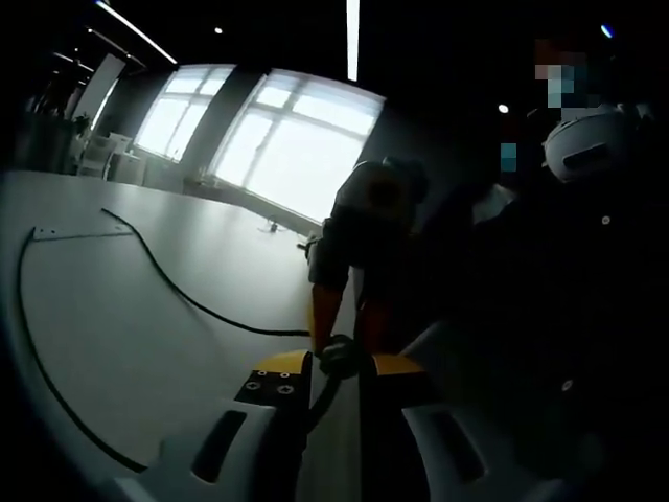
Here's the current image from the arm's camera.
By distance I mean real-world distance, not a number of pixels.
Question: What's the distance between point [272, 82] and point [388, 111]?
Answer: 5.7 feet.

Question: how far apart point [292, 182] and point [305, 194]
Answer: 0.7 feet.

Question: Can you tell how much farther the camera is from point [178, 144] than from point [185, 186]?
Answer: 1.2 feet.

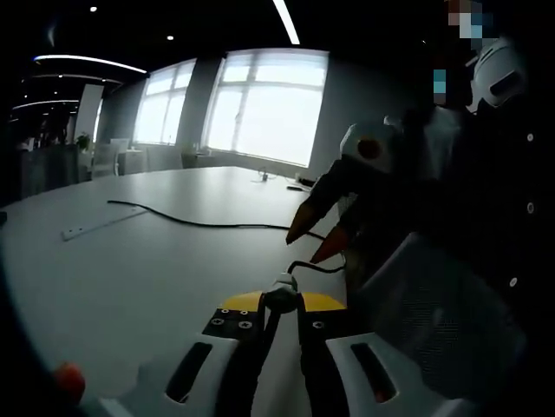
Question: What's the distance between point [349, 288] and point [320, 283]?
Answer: 0.2 feet.

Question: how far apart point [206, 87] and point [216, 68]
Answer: 1.3 feet.

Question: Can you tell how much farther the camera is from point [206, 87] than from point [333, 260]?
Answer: 6.7 feet.

